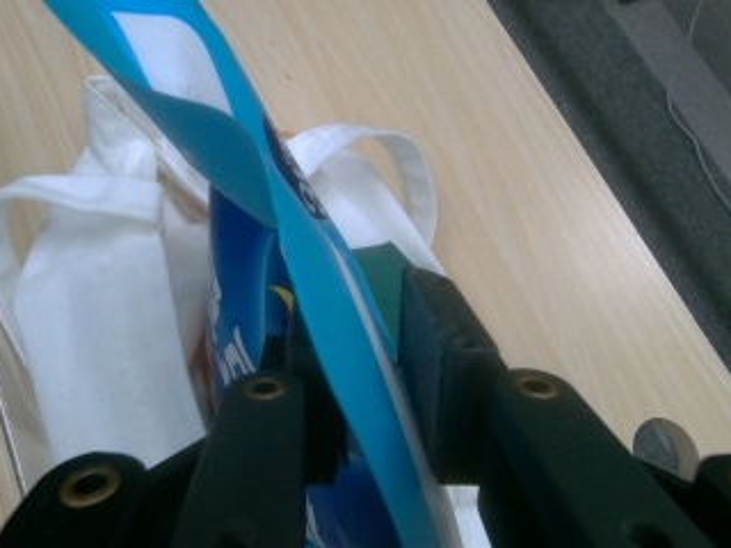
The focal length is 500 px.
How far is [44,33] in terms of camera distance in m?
0.338

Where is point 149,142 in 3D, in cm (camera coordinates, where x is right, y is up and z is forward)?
(-12.0, 7.3, 26.5)

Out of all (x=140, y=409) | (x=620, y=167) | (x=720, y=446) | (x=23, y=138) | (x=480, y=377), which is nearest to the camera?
(x=480, y=377)

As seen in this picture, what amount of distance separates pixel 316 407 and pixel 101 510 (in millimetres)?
34

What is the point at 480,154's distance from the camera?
15.23 inches

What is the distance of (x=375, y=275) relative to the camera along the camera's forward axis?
241mm

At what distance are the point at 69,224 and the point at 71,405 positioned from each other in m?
0.091

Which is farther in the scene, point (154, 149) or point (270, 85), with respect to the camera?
point (270, 85)

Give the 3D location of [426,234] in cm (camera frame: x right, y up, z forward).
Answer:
(3.8, 2.5, 32.0)

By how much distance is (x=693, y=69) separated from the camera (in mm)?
1316

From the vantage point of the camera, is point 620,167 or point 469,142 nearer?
point 469,142

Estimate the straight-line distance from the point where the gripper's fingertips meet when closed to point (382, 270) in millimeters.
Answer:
134

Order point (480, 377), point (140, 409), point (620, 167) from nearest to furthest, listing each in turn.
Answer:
point (480, 377), point (140, 409), point (620, 167)

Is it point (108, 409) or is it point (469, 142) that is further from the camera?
point (469, 142)

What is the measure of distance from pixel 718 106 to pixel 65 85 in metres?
1.473

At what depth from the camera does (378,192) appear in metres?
0.302

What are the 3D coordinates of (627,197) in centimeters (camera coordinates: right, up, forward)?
(57.8, 17.0, 115.3)

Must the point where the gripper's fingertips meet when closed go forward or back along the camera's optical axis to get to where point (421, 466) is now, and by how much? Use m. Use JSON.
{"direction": "back", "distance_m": 0.031}

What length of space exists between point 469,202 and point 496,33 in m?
0.166

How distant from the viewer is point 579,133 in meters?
1.179

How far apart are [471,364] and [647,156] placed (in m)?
1.322

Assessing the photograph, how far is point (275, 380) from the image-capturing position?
73 millimetres

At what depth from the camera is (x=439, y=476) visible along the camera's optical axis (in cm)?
8.1

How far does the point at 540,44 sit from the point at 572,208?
102.5 centimetres

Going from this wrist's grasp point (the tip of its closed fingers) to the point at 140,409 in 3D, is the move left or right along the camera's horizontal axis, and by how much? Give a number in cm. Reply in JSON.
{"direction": "left", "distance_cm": 8.8}

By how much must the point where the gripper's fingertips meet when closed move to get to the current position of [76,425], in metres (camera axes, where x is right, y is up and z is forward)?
(-0.115, -0.053, 0.076)

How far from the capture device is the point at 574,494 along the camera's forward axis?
0.175ft
